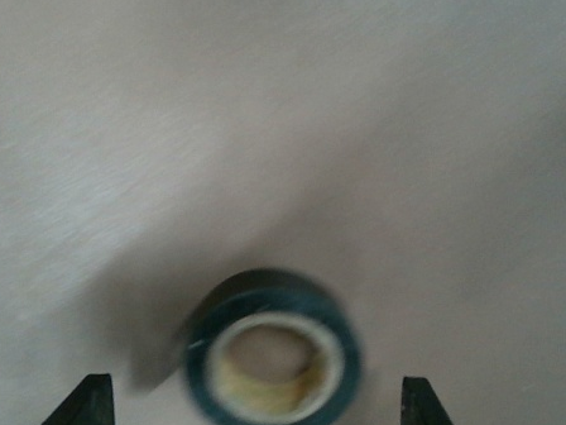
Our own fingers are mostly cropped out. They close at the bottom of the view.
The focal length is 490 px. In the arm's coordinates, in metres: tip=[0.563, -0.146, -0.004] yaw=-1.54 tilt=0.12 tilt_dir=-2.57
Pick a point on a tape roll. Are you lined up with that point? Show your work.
Tape roll: pixel (273, 356)
Spot straight below the gripper: (257, 408)
Offset right in the picture ≈ 0.006 m
Offset up in the picture ≈ 0.019 m
Picture right, in the arm's axes = (cos(yaw), sin(yaw)) = (cos(-1.54), sin(-1.54)) = (0.031, -1.000)
Picture up, in the arm's axes = (-sin(yaw), cos(yaw)) = (1.000, 0.031)
Move = offset right × picture right + offset up × picture up = 0.006 × (0.031, -1.000) + 0.019 × (1.000, 0.031) = (0.019, -0.005) m
Goal = tip + move = (0.563, -0.146) + (0.019, -0.005) = (0.582, -0.151) m
Distance to move = √(0.019² + (-0.005)²) = 0.01965 m
Lined up (within 0.02 m)? 0.01965 < 0.02, so yes
